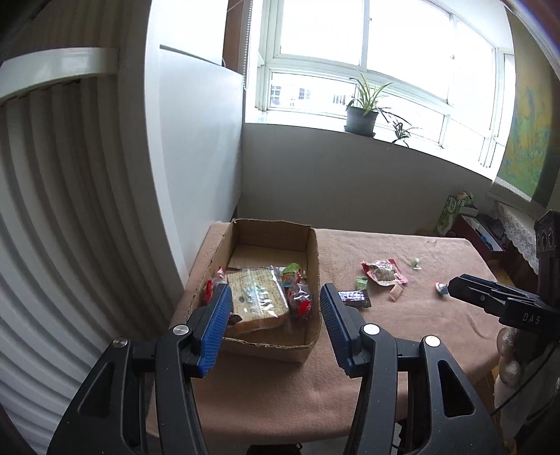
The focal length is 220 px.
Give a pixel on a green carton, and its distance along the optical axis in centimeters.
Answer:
[452,210], 88.8 centimeters

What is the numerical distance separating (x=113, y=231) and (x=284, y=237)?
13.04 inches

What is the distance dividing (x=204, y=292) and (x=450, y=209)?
125.5 centimetres

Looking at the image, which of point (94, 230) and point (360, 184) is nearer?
point (94, 230)

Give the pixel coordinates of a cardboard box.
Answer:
[313,256]

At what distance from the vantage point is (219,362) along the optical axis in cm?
25.2

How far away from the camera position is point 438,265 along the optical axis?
44.1cm

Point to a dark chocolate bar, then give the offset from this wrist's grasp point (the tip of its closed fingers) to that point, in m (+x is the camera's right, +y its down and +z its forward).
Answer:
(355, 298), offset (0.138, 0.078, 0.212)

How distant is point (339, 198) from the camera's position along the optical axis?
96.4cm

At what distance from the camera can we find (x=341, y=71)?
1194 mm

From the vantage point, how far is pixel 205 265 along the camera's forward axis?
0.410 m

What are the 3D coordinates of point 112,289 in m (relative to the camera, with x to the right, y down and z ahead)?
(-0.303, 0.107, 0.305)

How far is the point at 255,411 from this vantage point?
0.199 metres

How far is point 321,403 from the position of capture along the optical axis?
210 mm

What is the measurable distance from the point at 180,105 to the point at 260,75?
1306 millimetres

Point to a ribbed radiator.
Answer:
(70, 210)

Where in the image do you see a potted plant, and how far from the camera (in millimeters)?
(362, 117), 751 millimeters

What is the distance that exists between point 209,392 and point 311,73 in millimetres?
1733

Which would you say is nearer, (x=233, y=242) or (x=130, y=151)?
(x=130, y=151)

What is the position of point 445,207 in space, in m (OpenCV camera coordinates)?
(0.967, -0.142, 0.948)

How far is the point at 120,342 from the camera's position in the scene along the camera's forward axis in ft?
0.201

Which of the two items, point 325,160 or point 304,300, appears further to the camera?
point 325,160
